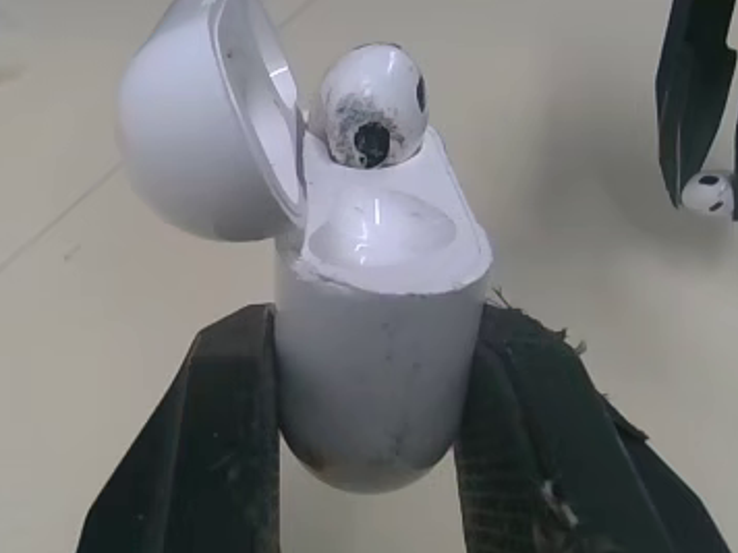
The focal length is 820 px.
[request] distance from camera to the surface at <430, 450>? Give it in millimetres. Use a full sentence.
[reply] The picture puts the surface at <430, 450> at a depth of 82 mm.
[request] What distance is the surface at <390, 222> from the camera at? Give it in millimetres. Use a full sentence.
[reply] In camera coordinates, the surface at <390, 222> has a depth of 78 mm.
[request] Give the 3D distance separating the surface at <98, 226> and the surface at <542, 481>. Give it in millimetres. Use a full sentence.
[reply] Measured in 3D, the distance from the surface at <98, 226> to the surface at <542, 481> is 304 mm.
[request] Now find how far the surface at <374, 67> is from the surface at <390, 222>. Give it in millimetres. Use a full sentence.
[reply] The distance separating the surface at <390, 222> and the surface at <374, 67> is roughly 18 mm.
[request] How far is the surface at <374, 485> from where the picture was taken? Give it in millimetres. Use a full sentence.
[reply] From the lens, the surface at <374, 485> is about 85 mm away.
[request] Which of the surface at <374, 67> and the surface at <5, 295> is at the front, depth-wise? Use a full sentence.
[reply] Between the surface at <374, 67> and the surface at <5, 295>, the one more in the foreground is the surface at <374, 67>.
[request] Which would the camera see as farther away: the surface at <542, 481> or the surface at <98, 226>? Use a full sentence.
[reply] In this photo, of the surface at <542, 481> and the surface at <98, 226>, the more distant one is the surface at <98, 226>.
